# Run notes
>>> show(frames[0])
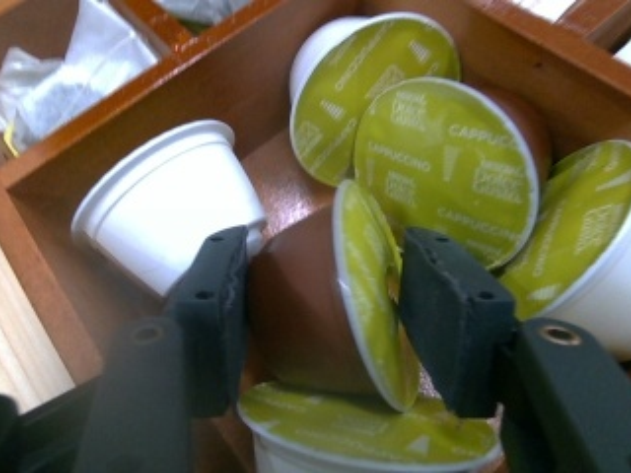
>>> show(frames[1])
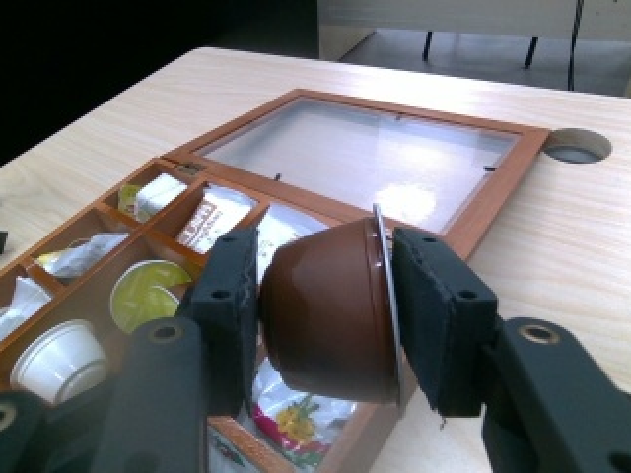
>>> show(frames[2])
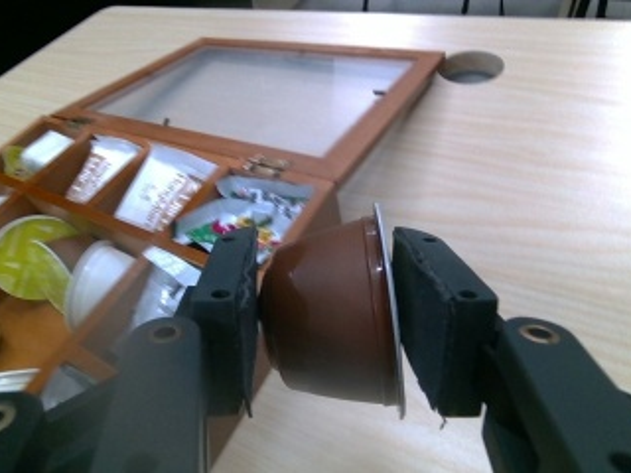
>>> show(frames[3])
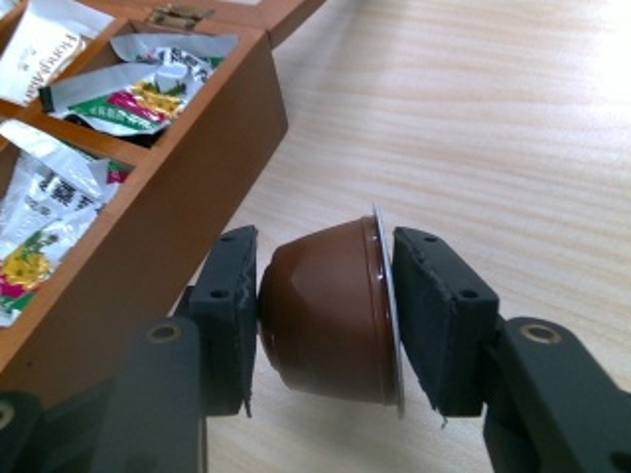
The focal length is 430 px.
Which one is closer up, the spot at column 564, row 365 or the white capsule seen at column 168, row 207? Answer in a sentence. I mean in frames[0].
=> Measured from the camera, the closer of the spot at column 564, row 365 and the white capsule seen at column 168, row 207 is the spot at column 564, row 365.
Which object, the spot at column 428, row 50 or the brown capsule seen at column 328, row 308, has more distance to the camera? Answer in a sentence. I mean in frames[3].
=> Of the spot at column 428, row 50 and the brown capsule seen at column 328, row 308, the one farther from the camera is the spot at column 428, row 50.
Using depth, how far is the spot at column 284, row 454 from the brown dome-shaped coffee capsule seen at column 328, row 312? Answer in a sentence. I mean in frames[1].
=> Measured in 3D, the distance from the spot at column 284, row 454 to the brown dome-shaped coffee capsule seen at column 328, row 312 is 4.6 inches.
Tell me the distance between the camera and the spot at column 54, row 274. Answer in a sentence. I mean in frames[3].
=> The spot at column 54, row 274 sits 4.4 inches from the camera.
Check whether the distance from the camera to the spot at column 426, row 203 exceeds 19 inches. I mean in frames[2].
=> no
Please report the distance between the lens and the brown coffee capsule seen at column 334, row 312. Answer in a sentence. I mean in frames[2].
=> In camera coordinates, the brown coffee capsule seen at column 334, row 312 has a depth of 3.6 inches.
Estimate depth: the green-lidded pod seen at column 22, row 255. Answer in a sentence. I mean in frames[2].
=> The green-lidded pod seen at column 22, row 255 is at a depth of 9.6 inches.
